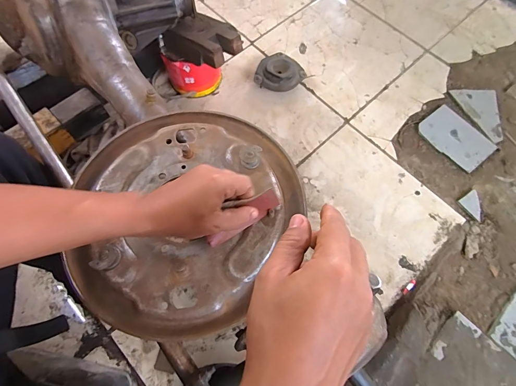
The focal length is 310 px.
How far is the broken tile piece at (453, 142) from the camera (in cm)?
88.2
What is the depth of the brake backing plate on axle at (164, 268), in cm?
39.9
